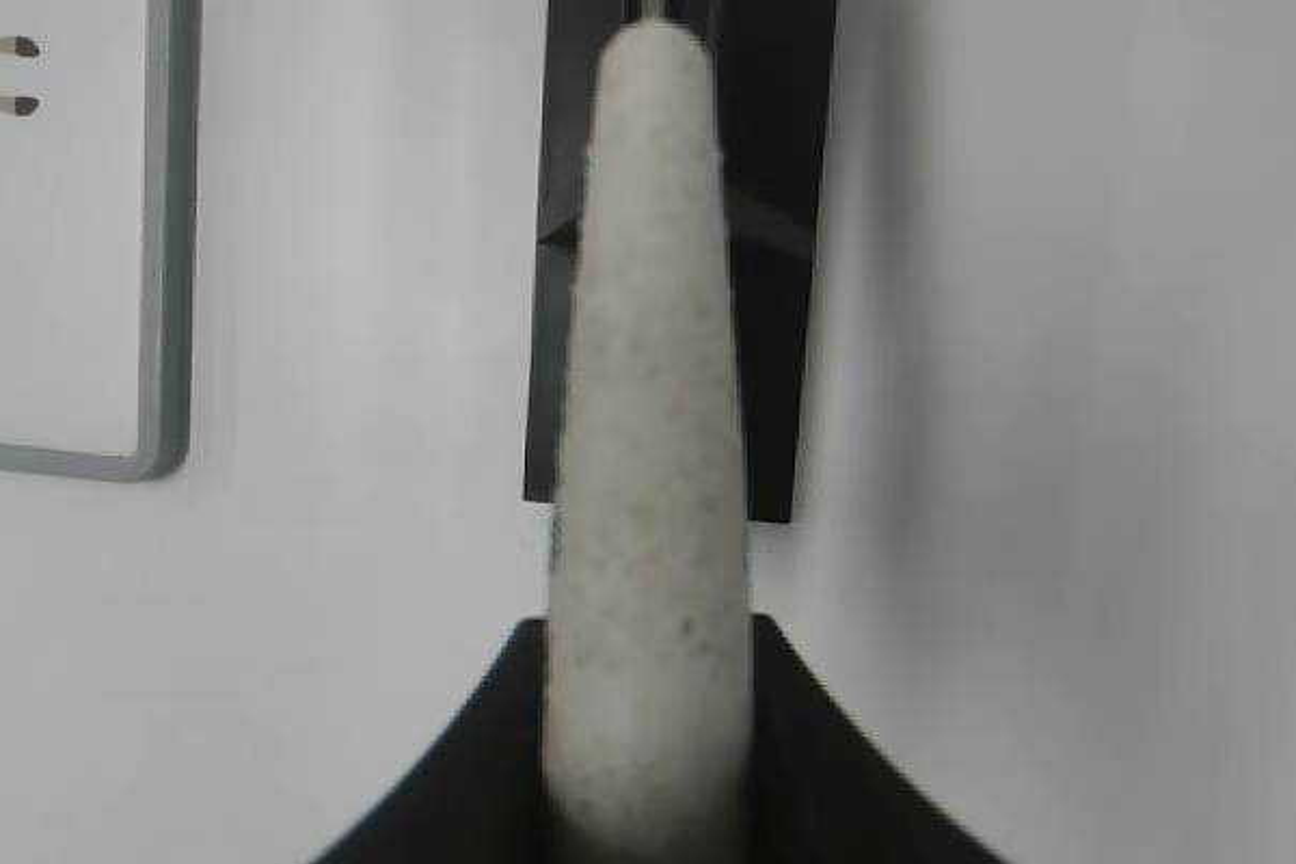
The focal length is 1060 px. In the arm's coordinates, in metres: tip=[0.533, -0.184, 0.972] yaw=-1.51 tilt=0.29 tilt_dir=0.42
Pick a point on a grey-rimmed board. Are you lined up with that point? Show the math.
Grey-rimmed board: pixel (163, 325)
Going straight down, the gripper lands at: (648, 701)
Offset right in the image: about -0.154 m
Offset up in the image: about 0.040 m
Image right, in the arm's axes = (cos(yaw), sin(yaw)) = (cos(-1.51), sin(-1.51)) = (0.061, -0.998)
Image up, in the arm's axes = (-sin(yaw), cos(yaw)) = (0.998, 0.061)
Move = offset right * image right + offset up * image up = -0.154 * (0.061, -0.998) + 0.040 * (0.998, 0.061) = (0.031, 0.156) m
New position = tip + move = (0.533, -0.184) + (0.031, 0.156) = (0.564, -0.028) m
Length of the move = sqrt(0.031^2 + 0.156^2) = 0.159 m
Lined up (within 0.02 m)? 0.159 >= 0.02, so no
